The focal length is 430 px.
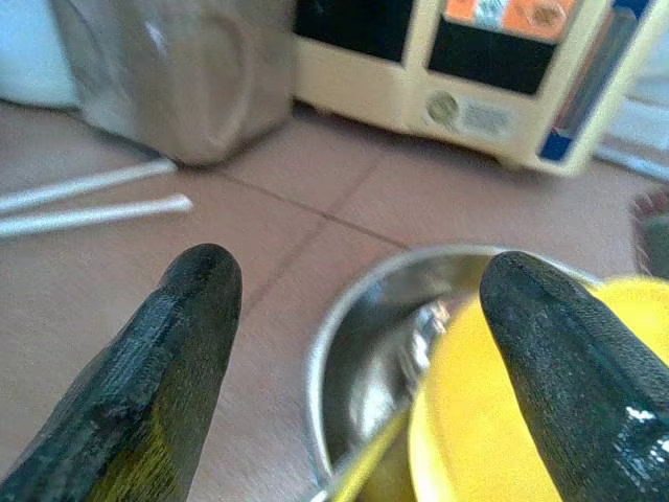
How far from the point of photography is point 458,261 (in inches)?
8.60

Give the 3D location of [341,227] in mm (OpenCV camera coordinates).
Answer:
(3, -13, 250)

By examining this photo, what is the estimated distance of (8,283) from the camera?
0.629 ft

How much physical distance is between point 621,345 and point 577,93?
235mm

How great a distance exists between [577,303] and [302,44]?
27.7 centimetres

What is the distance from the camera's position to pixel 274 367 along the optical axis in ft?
0.574

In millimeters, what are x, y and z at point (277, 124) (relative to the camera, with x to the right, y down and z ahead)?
(-44, -93, 313)

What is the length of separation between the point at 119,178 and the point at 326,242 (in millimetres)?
132

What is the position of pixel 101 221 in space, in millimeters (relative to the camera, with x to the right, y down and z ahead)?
(-128, -15, 228)

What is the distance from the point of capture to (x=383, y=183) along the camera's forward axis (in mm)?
288

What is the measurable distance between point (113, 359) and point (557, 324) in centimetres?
7.2

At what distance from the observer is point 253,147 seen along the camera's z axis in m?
0.299

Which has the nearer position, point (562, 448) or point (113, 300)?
point (562, 448)

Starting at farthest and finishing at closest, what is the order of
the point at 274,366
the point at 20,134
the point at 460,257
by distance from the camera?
the point at 20,134, the point at 460,257, the point at 274,366

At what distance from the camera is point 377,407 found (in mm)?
169

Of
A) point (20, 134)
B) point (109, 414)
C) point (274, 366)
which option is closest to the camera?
point (109, 414)

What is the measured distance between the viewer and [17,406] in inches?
6.04

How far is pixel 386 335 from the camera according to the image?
19.2 cm

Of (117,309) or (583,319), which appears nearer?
(583,319)

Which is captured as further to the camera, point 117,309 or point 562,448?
point 117,309

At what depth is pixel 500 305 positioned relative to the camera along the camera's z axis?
9.1 centimetres

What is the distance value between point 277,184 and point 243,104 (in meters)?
0.053

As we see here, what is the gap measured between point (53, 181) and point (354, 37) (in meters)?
0.207
